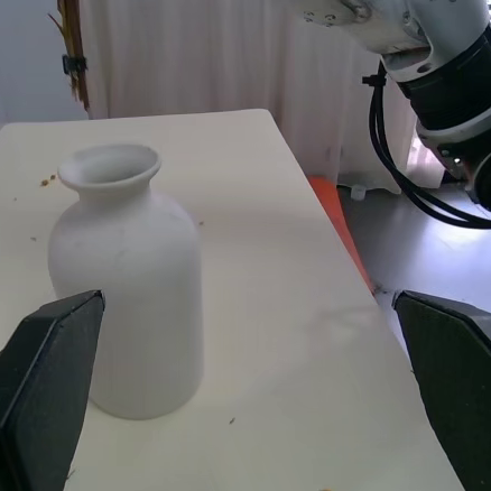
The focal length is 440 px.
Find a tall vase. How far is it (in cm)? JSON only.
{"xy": [123, 241], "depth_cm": 19.5}
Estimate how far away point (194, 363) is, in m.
0.25
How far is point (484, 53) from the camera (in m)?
0.25
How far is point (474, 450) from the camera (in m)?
0.07
